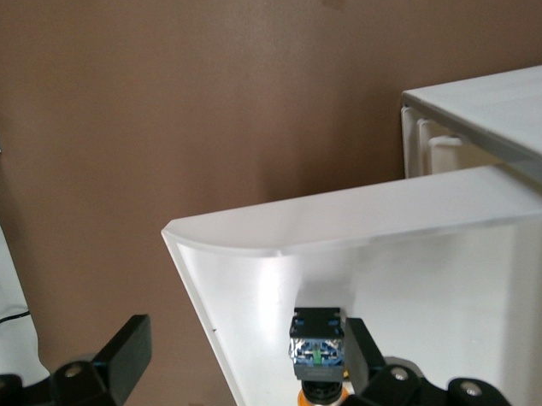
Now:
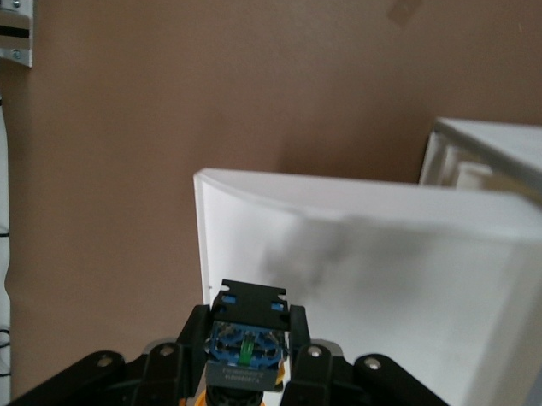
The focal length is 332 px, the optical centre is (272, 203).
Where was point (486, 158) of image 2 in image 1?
[454, 127]
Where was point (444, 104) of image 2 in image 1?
[407, 74]
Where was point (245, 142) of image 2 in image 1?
[222, 166]
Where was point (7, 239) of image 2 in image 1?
[29, 317]
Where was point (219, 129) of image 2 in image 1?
[193, 160]
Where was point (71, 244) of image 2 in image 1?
[89, 306]
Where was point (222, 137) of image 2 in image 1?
[198, 167]
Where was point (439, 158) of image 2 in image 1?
[415, 131]
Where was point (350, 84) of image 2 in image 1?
[307, 80]
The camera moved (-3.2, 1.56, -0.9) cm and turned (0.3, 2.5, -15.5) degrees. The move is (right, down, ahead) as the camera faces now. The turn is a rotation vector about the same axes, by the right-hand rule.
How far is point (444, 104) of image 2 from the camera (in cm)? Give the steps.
Same point in image 1: (407, 74)
Lens distortion: small
With the camera's turn undone = (407, 74) rotated by (-0.3, -2.5, 15.5) degrees = (419, 116)
Disparity in x = 419 - 444 = -25 px
Pixels from centre = 419 - 272 = 147 px
Depth = (focal length × move right - pixels from centre × move ahead) / disparity = (332 × (-3.2) - 147 × (-0.9)) / (-25) = (-1062.4 - (-132.3)) / (-25) = -930.1 / (-25) = 37.2 cm
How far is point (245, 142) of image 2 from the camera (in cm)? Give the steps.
Same point in image 1: (222, 166)
Lens distortion: small
With the camera's turn undone = (222, 166) rotated by (-0.3, -2.5, 15.5) degrees = (219, 153)
Disparity in x = 219 - 245 = -26 px
Pixels from centre = 219 - 272 = -53 px
Depth = (focal length × move right - pixels from centre × move ahead) / disparity = (332 × (-3.2) - (-53) × (-0.9)) / (-26) = (-1062.4 - 47.7) / (-26) = -1110.1 / (-26) = 42.7 cm
